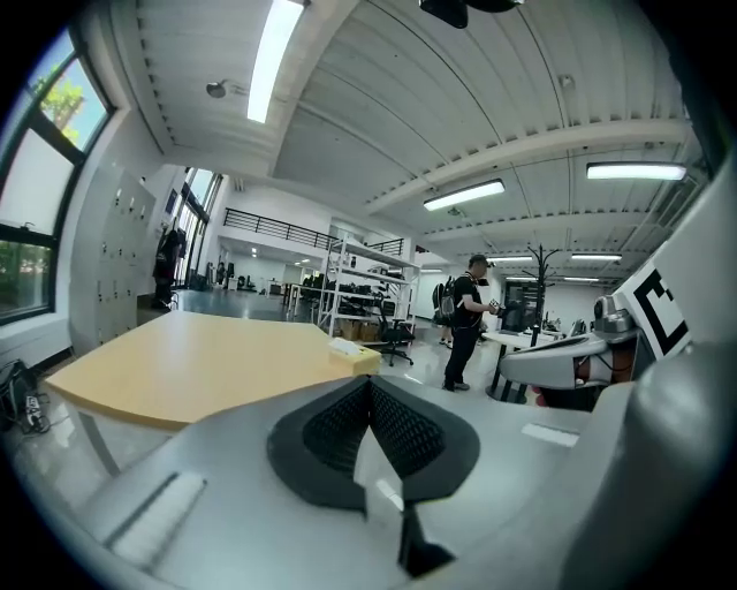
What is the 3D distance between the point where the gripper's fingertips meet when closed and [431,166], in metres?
2.68

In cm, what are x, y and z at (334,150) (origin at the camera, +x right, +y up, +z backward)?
(-44.4, 188.0, -189.3)

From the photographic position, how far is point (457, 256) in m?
5.12

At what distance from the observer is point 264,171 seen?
213.0cm

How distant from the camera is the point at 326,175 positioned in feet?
8.11

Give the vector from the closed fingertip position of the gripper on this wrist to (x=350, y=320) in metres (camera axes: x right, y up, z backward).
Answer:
(-0.313, -0.428, -2.852)

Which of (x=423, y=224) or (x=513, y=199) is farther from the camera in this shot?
(x=423, y=224)

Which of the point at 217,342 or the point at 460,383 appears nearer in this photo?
the point at 217,342

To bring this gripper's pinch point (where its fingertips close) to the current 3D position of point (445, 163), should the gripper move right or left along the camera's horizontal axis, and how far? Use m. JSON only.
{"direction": "right", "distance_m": 0.980}

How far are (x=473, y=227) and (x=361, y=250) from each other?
2571mm

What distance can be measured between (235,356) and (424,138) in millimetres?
2468

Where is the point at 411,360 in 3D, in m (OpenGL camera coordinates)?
(0.707, -1.097, -2.693)

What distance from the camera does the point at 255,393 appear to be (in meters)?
0.37

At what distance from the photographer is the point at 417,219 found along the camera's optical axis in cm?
361.0

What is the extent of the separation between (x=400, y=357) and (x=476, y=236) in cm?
336.2

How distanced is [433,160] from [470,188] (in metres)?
0.59

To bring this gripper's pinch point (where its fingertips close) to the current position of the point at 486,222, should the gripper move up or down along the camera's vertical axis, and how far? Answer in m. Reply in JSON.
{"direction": "up", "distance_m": 1.508}

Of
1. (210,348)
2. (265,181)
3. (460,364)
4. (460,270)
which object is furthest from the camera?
(460,270)

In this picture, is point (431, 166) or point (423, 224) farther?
point (423, 224)

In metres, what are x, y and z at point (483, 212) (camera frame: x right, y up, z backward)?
(2.107, 1.481, -2.697)

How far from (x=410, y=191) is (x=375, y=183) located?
0.59m

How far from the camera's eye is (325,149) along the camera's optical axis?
1878 millimetres

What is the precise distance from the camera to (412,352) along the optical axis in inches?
129.62

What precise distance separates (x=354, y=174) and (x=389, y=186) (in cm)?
61.1

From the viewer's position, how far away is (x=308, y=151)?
1.92m

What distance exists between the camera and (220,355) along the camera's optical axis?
1.612 ft

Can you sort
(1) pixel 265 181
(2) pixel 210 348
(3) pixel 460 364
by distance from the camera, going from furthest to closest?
(1) pixel 265 181
(3) pixel 460 364
(2) pixel 210 348
